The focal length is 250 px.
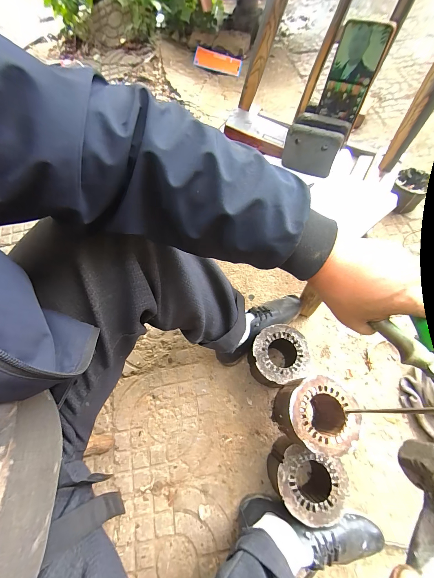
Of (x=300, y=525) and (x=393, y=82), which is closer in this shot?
(x=300, y=525)

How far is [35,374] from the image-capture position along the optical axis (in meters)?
0.16

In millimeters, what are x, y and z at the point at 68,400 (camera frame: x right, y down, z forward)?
(-197, 148, 329)

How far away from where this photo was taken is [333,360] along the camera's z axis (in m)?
0.67

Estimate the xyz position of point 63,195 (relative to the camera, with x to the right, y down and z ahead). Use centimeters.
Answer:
(-11.1, -6.8, 17.9)

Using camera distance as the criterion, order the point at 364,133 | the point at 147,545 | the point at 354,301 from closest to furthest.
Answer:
the point at 354,301, the point at 147,545, the point at 364,133

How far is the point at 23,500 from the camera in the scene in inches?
8.18

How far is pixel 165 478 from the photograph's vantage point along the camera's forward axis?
1.833 ft

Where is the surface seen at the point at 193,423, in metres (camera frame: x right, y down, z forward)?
(-0.056, 0.327, 0.600)

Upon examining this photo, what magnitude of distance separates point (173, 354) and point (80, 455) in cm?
31.8

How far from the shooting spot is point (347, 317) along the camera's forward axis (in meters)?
0.28

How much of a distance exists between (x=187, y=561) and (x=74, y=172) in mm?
712

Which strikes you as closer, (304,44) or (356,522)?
(356,522)

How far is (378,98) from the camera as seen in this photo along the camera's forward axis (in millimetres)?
1133

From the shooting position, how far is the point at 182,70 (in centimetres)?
117.6

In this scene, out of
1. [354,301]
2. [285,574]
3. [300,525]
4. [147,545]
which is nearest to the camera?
[354,301]

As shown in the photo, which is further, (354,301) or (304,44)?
(304,44)

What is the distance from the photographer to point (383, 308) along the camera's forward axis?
0.25 m

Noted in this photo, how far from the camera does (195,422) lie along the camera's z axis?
602 millimetres

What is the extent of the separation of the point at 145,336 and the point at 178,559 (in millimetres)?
470

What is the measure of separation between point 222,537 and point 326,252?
622mm

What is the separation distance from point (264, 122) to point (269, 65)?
1.12 m

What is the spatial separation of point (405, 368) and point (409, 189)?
0.56 meters
